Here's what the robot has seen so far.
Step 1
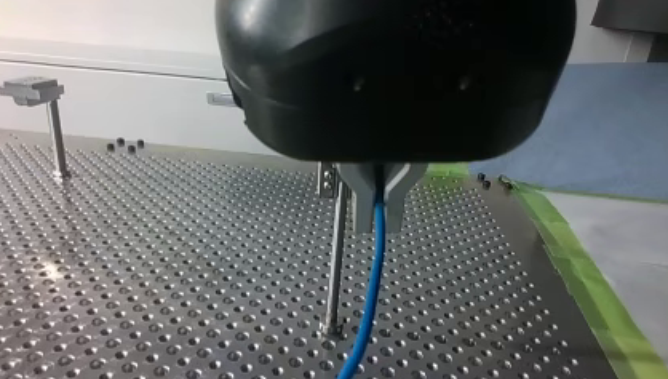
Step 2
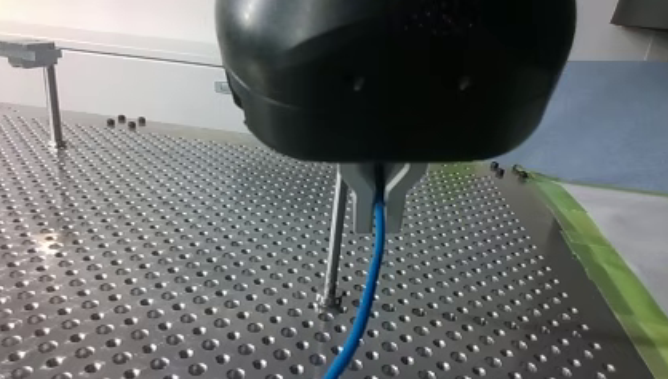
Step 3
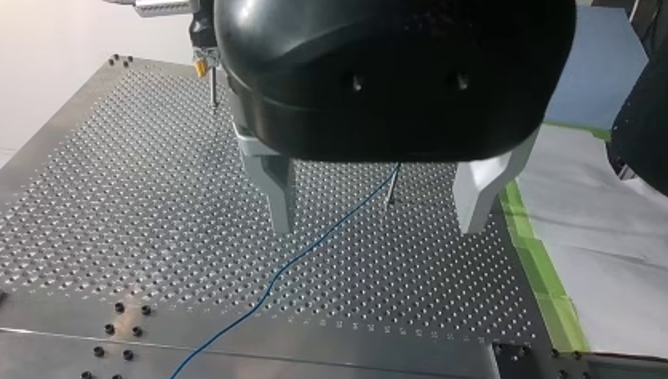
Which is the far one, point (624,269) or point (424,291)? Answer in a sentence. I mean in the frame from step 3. That would be point (624,269).
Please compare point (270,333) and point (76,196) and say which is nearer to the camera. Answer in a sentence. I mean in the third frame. Point (270,333) is closest.
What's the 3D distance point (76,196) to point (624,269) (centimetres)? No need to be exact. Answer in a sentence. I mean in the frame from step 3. I'd say 83 centimetres.
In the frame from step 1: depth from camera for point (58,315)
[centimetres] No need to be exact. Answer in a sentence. I'd estimate 34 centimetres.
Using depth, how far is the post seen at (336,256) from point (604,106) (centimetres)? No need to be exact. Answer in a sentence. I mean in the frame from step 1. My estimate is 85 centimetres.
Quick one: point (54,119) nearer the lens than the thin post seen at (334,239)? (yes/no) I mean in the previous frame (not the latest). no
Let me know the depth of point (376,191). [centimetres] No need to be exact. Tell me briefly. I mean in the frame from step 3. Maybe 82 centimetres.
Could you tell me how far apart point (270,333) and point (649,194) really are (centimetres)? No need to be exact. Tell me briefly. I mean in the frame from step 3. approx 82 centimetres
